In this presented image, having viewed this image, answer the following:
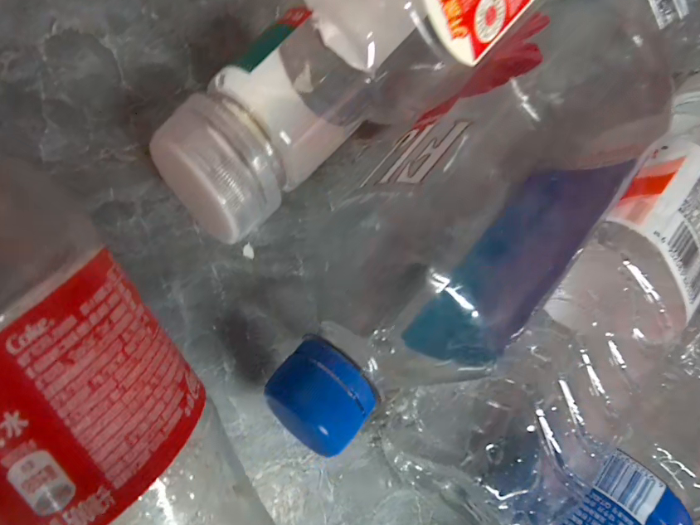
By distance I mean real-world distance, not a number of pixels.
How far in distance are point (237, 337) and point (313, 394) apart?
0.148ft

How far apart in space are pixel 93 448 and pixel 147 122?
0.108 meters

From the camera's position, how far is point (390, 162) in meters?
0.196

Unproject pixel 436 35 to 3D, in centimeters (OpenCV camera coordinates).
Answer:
(2.3, -6.0, 17.4)

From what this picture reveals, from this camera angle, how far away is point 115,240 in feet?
0.566

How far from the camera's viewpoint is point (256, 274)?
0.202 meters

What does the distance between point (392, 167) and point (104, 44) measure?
100 millimetres

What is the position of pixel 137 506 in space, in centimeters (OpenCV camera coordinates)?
(-4.7, 5.1, 11.5)

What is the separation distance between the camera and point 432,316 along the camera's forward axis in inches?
6.79

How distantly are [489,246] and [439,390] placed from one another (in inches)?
1.78

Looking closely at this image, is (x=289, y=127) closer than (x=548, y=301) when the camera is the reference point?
Yes

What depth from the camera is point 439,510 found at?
0.249m

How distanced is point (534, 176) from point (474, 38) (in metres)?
0.045

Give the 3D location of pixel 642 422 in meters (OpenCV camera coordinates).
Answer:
(0.109, 0.059, 0.238)

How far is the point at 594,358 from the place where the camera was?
207mm

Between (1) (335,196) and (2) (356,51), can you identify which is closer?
(2) (356,51)

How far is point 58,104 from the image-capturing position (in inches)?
6.43

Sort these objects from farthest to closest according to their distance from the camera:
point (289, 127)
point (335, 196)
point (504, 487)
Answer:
point (335, 196), point (504, 487), point (289, 127)

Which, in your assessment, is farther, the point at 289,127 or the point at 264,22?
the point at 264,22

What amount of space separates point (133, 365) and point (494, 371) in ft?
0.388

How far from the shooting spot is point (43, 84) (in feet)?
0.528

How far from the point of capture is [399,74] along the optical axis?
181mm

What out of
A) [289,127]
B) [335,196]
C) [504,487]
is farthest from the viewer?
[335,196]
